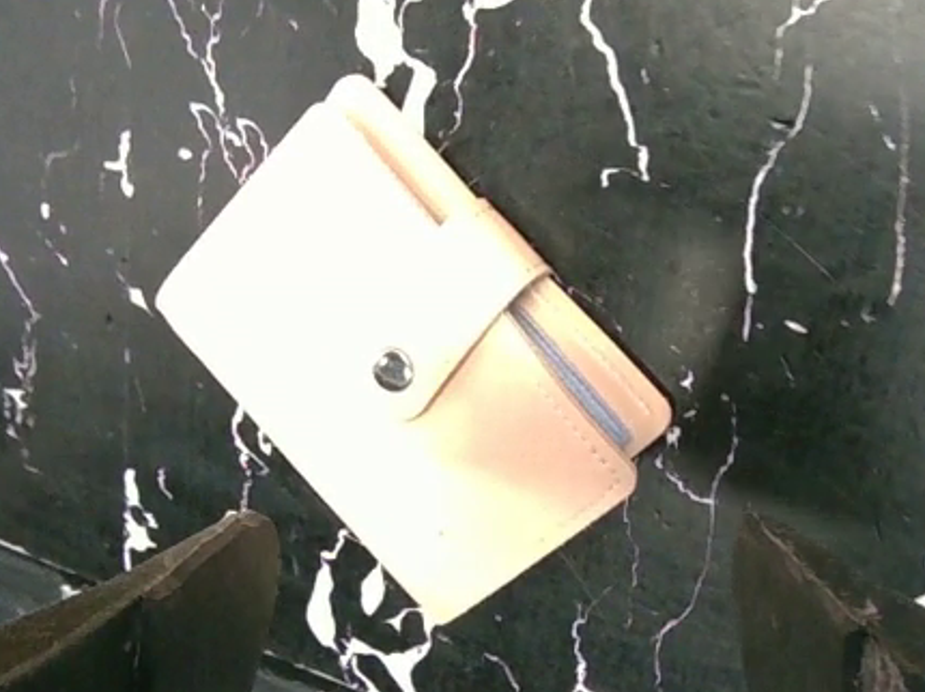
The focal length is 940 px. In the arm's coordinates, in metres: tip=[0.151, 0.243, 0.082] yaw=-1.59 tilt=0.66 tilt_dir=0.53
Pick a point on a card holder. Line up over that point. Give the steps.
Card holder: pixel (371, 308)
Going straight down, the gripper lands at: (592, 439)
Error right in the picture ~ -0.049 m
Error up in the picture ~ 0.025 m
Picture right, in the arm's axes = (cos(yaw), sin(yaw)) = (cos(-1.59), sin(-1.59)) = (-0.019, -1.000)
Picture up, in the arm's axes = (-sin(yaw), cos(yaw)) = (1.000, -0.019)
Move = error right * picture right + error up * picture up = -0.049 * (-0.019, -1.000) + 0.025 * (1.000, -0.019) = (0.026, 0.049) m
Target = tip + move = (0.151, 0.243) + (0.026, 0.049) = (0.177, 0.292) m
Length of the move = sqrt(0.026**2 + 0.049**2) = 0.055 m
Lined up before the move (within 0.02 m)? 0.055 >= 0.02, so no
